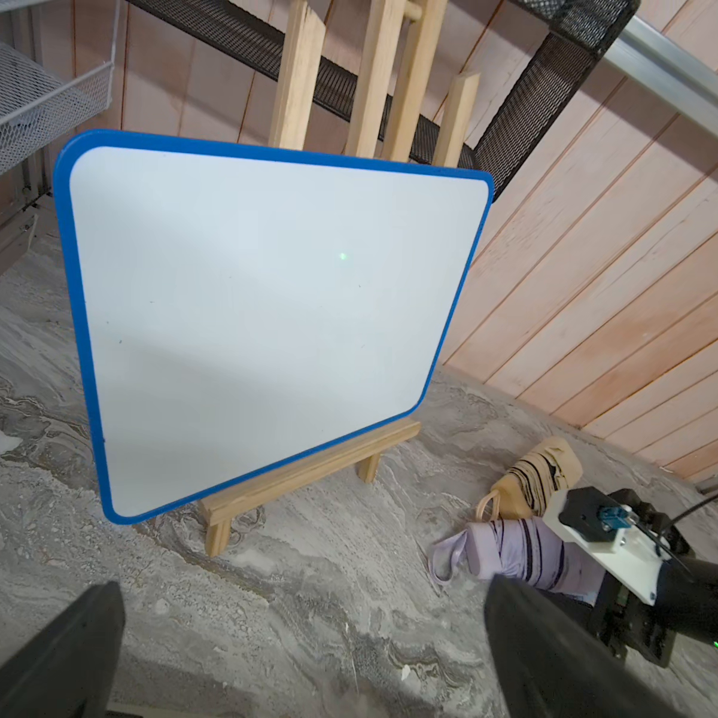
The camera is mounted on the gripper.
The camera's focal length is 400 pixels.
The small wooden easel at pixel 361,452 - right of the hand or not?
yep
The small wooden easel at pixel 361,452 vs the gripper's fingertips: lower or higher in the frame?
higher
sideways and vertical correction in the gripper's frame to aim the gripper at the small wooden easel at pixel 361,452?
right 1.9in, down 5.1in
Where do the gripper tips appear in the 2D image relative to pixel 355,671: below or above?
above
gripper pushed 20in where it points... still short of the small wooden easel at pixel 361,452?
nope
